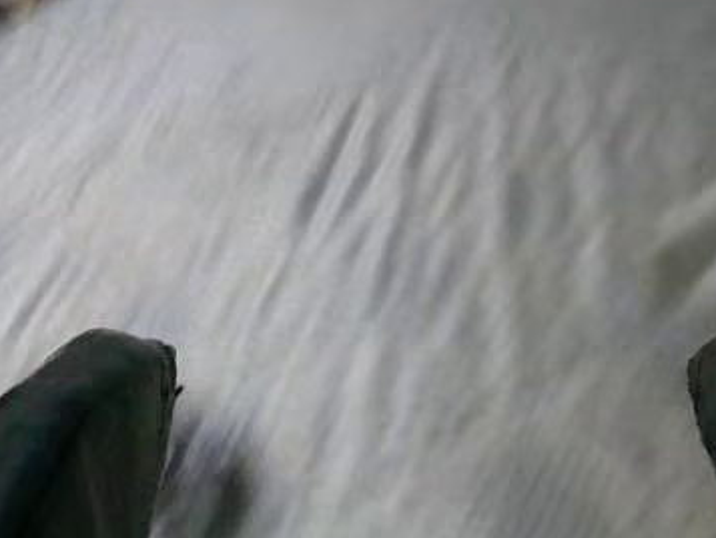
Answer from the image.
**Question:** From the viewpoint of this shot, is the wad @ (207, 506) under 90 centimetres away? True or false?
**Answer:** true

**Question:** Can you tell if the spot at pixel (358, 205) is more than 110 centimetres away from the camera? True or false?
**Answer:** false

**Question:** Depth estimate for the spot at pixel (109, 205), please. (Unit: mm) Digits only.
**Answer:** 629

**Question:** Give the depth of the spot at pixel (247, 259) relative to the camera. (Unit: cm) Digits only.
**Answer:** 55.5

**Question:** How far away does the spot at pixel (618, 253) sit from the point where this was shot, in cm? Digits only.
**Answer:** 55.2

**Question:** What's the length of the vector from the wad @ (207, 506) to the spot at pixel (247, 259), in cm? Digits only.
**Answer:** 21.3

